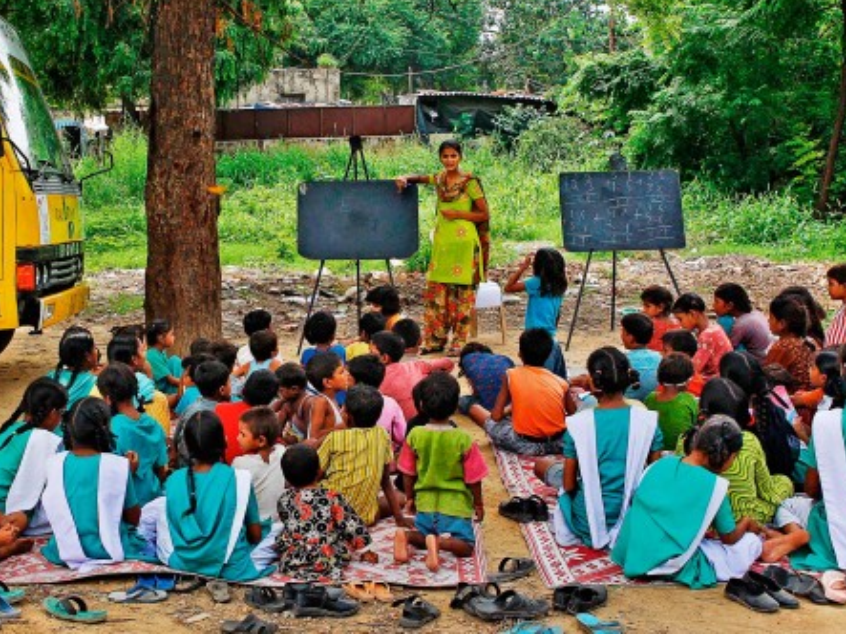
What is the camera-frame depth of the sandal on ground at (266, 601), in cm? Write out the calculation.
Opposite edges: (244, 599), (287, 605)
Physical size parallel to the image plane ≈ 17.5 cm
Apparent size = √((287 − 244)² + (605 − 599)²) = 43 px
Focal length ≈ 1320 px
Depth = focal length × physical size ÷ apparent size = 1320 × 17.5 ÷ 43 = 537.2 cm
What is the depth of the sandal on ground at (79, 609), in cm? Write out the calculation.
Opposite edges: (42, 604), (107, 612)
Physical size parallel to the image plane ≈ 26.0 cm
Apparent size = √((107 − 42)² + (612 − 604)²) = 65 px
Depth = focal length × physical size ÷ apparent size = 1320 × 26.0 ÷ 65 = 528.0 cm
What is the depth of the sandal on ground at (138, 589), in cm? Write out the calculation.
Opposite edges: (108, 594), (168, 593)
Physical size parallel to the image plane ≈ 24.9 cm
Apparent size = √((168 − 108)² + (594 − 593)²) = 60 px
Depth = focal length × physical size ÷ apparent size = 1320 × 24.9 ÷ 60 = 547.8 cm
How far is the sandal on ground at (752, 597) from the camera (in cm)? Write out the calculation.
Opposite edges: (726, 583), (780, 608)
Physical size parallel to the image plane ≈ 23.5 cm
Apparent size = √((780 − 726)² + (608 − 583)²) = 60 px
Depth = focal length × physical size ÷ apparent size = 1320 × 23.5 ÷ 60 = 517.0 cm
